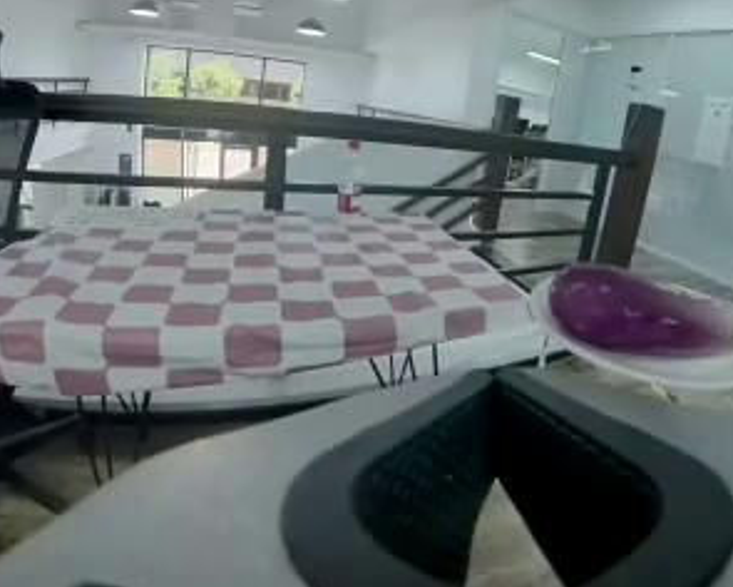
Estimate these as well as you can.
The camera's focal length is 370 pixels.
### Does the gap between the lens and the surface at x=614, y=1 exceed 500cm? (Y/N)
N

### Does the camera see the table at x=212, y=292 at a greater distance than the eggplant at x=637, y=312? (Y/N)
Y

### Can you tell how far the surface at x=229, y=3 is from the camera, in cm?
Roughly 505.3cm from the viewpoint.

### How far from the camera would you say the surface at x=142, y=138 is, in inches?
225.3in from the camera.

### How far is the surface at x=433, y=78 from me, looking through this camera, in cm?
Depth: 395.0cm.

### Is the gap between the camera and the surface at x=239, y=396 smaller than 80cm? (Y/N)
N

